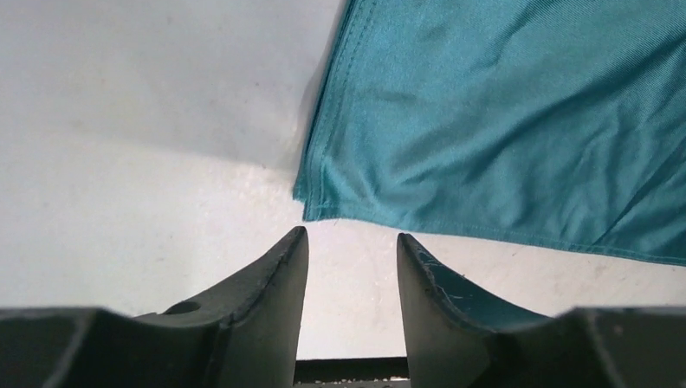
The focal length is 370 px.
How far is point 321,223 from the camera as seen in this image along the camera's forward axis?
7.53 inches

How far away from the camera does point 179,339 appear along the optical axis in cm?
4.5

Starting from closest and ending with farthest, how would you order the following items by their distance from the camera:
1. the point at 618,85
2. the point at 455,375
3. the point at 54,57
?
the point at 455,375
the point at 54,57
the point at 618,85

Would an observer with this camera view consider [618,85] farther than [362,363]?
No

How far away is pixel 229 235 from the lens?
0.18m

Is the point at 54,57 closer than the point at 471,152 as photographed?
Yes

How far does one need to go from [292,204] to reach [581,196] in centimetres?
18.1

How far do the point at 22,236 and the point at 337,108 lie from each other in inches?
5.58

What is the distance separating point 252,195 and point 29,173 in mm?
83

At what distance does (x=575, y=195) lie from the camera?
0.742ft

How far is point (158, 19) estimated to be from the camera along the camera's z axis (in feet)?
0.41

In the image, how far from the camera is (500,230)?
0.23 m

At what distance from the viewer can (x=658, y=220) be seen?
0.26 metres

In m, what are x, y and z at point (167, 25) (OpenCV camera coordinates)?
(-0.059, -0.057, 0.127)

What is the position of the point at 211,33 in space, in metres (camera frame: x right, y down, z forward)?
(-0.046, -0.056, 0.132)

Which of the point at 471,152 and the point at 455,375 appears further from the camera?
the point at 471,152

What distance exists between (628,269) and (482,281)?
0.14 m

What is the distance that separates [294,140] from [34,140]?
9.5cm

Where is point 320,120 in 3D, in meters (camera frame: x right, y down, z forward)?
(-0.009, -0.031, 0.158)

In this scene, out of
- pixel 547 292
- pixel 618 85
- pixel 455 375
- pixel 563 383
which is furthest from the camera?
pixel 547 292

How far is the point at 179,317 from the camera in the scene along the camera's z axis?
6.4 centimetres

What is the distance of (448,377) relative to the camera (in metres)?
0.07

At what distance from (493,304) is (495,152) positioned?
5.25 inches
